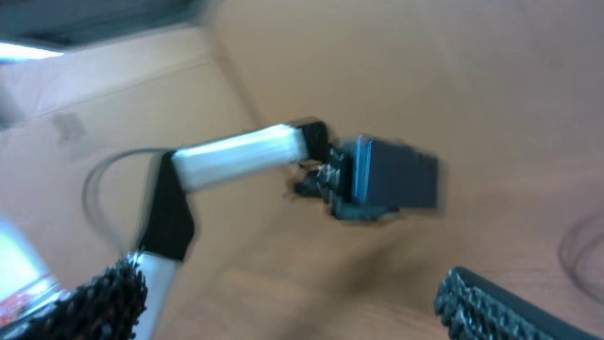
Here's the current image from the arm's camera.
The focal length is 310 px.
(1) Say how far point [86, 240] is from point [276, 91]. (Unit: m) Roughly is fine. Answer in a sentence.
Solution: Point [86, 240] and point [276, 91] sit about 0.69 m from each other.
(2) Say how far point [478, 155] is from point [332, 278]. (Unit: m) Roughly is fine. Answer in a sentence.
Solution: Point [478, 155] and point [332, 278] sit about 0.40 m from each other.
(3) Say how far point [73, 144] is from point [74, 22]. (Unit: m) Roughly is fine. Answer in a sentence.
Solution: Point [73, 144] and point [74, 22] sit about 0.35 m from each other.
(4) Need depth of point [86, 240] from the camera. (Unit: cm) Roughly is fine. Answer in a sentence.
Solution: From where the picture was taken, point [86, 240] is about 81 cm away.
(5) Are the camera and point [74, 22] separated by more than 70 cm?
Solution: Yes
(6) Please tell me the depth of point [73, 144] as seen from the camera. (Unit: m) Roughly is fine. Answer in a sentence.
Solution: The depth of point [73, 144] is 0.82 m.
